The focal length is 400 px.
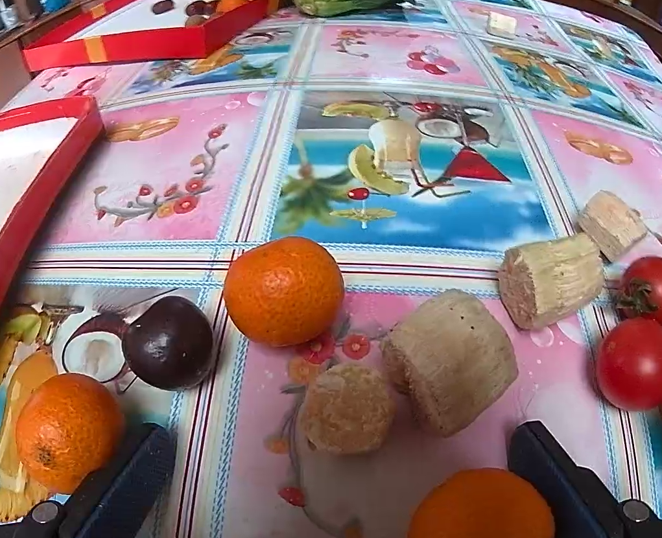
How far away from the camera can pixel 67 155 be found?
173 mm

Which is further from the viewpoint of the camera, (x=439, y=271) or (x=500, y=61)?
(x=500, y=61)

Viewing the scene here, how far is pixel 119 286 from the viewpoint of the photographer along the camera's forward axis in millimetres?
145

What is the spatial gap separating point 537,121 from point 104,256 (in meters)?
0.253

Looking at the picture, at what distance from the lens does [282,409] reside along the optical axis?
114 mm

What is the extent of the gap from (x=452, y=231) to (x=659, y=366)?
0.096 meters

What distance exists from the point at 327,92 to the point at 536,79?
0.173 meters

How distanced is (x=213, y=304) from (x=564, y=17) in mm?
577

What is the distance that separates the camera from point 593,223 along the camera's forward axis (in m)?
0.146

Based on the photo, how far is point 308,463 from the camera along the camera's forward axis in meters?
0.104

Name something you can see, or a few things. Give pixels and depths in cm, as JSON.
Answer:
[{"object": "oranges", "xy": [481, 536], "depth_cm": 6.4}]

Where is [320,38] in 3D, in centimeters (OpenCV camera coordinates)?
(-1.0, -19.7, 30.0)

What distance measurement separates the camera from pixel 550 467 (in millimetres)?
78

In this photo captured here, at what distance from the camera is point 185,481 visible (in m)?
0.100

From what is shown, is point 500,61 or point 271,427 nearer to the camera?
point 271,427

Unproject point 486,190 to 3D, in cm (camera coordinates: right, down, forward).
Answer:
(7.2, -3.8, 17.4)

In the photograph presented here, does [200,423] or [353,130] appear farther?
[353,130]

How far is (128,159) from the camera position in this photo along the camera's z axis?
0.200m
